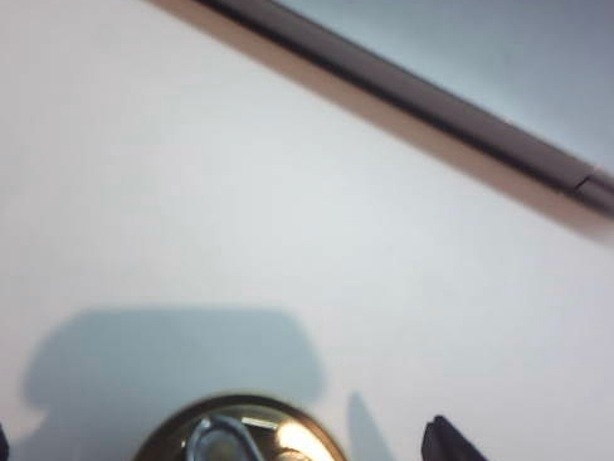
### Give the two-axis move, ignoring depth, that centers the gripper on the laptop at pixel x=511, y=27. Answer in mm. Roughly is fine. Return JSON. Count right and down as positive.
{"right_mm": 92, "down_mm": -31}

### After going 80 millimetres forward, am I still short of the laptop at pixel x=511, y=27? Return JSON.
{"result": true}

